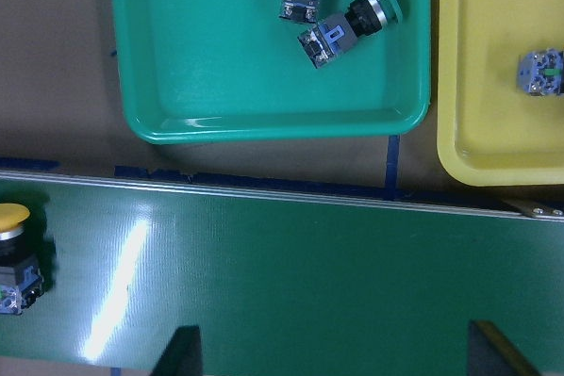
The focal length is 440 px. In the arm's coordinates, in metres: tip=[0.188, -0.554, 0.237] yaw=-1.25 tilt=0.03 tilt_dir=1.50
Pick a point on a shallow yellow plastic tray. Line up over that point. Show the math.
Shallow yellow plastic tray: pixel (511, 3)
Going straight down, the gripper lands at: (322, 229)
Error right in the image ≈ 0.160 m
Error up in the image ≈ 0.175 m
Image right, in the arm's axes = (cos(yaw), sin(yaw)) = (cos(-1.25), sin(-1.25)) = (0.315, -0.949)
Image up, in the arm's axes = (-sin(yaw), cos(yaw)) = (0.949, 0.315)
Move = error right × image right + error up × image up = 0.160 × (0.315, -0.949) + 0.175 × (0.949, 0.315) = (0.216, -0.097) m
Target = tip + move = (0.188, -0.554) + (0.216, -0.097) = (0.404, -0.651) m
Length of the move = √(0.216² + (-0.097)²) = 0.237 m
Lined up already (within 0.02 m)? 0.237 ≥ 0.02, so no
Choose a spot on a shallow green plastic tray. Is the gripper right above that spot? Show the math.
Shallow green plastic tray: pixel (214, 69)
Going straight down, the gripper lands at: (322, 229)
Error right in the image ≈ -0.089 m
Error up in the image ≈ 0.129 m
Image right, in the arm's axes = (cos(yaw), sin(yaw)) = (cos(-1.25), sin(-1.25)) = (0.315, -0.949)
Image up, in the arm's axes = (-sin(yaw), cos(yaw)) = (0.949, 0.315)
Move = error right × image right + error up × image up = -0.089 × (0.315, -0.949) + 0.129 × (0.949, 0.315) = (0.094, 0.125) m
Target = tip + move = (0.188, -0.554) + (0.094, 0.125) = (0.282, -0.429) m
Length of the move = √(0.094² + 0.125²) = 0.156 m
Lined up (within 0.02 m)? 0.156 ≥ 0.02, so no
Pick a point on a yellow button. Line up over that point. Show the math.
Yellow button: pixel (10, 215)
Going straight down, the gripper lands at: (322, 229)
Error right in the image ≈ -0.227 m
Error up in the image ≈ 0.018 m
Image right, in the arm's axes = (cos(yaw), sin(yaw)) = (cos(-1.25), sin(-1.25)) = (0.315, -0.949)
Image up, in the arm's axes = (-sin(yaw), cos(yaw)) = (0.949, 0.315)
Move = error right × image right + error up × image up = -0.227 × (0.315, -0.949) + 0.018 × (0.949, 0.315) = (-0.054, 0.221) m
Target = tip + move = (0.188, -0.554) + (-0.054, 0.221) = (0.134, -0.333) m
Length of the move = √((-0.054)² + 0.221²) = 0.228 m
Lined up already (within 0.02 m)? 0.228 ≥ 0.02, so no
